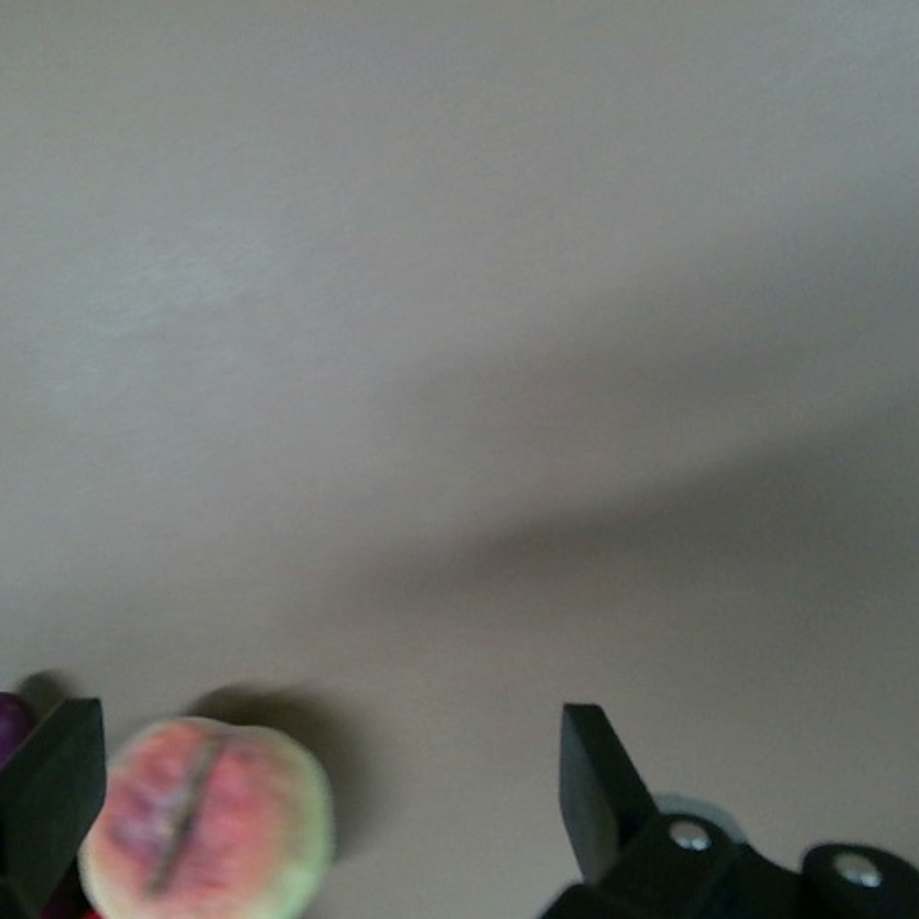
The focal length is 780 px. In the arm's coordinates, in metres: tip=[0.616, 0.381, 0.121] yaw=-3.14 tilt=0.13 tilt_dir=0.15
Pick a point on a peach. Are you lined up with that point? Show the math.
Peach: at (214, 823)
Where the gripper would land: (401, 557)
Gap right in the picture ~ -0.054 m
Gap up in the picture ~ -0.073 m
Picture right, in the arm's axes = (cos(yaw), sin(yaw)) = (cos(-3.14), sin(-3.14)) = (-1.000, -0.002)
Picture up, in the arm's axes = (-sin(yaw), cos(yaw)) = (0.002, -1.000)
Move = gap right * picture right + gap up * picture up = -0.054 * (-1.000, -0.002) + (-0.073) * (0.002, -1.000) = (0.054, 0.073) m
Target = tip + move = (0.616, 0.381) + (0.054, 0.073) = (0.670, 0.454) m
Distance to move = sqrt(0.054**2 + 0.073**2) = 0.091 m
Lined up (within 0.02 m)? 0.091 >= 0.02, so no
